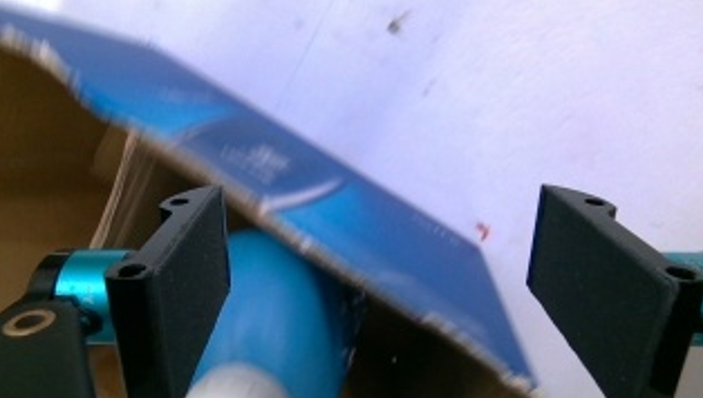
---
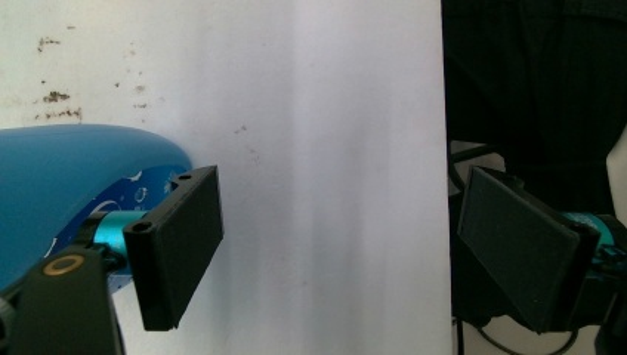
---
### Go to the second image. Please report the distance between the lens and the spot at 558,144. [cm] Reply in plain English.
Along the camera's viewing axis, the spot at 558,144 is 30.3 centimetres out.

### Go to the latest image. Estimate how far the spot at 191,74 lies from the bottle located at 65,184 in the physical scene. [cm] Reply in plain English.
The vector from the bottle located at 65,184 to the spot at 191,74 has a length of 11.2 centimetres.

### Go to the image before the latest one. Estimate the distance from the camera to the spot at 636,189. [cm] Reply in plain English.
The range from the camera to the spot at 636,189 is 29.5 centimetres.

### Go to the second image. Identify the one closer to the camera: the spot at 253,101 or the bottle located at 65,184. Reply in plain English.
In the comparison between the spot at 253,101 and the bottle located at 65,184, the closer to the camera is the bottle located at 65,184.

